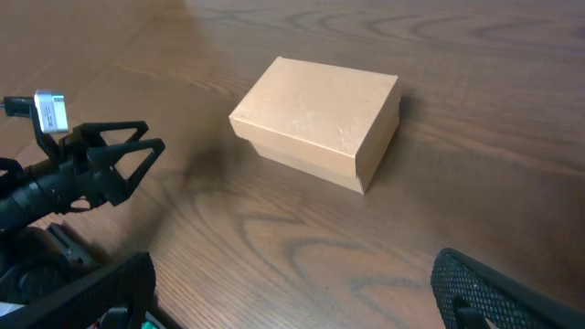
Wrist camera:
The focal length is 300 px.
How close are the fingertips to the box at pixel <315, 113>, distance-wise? About 30.4 cm.
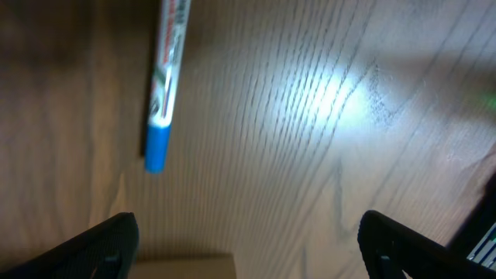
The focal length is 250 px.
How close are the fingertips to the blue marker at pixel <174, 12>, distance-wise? About 12.3 cm.
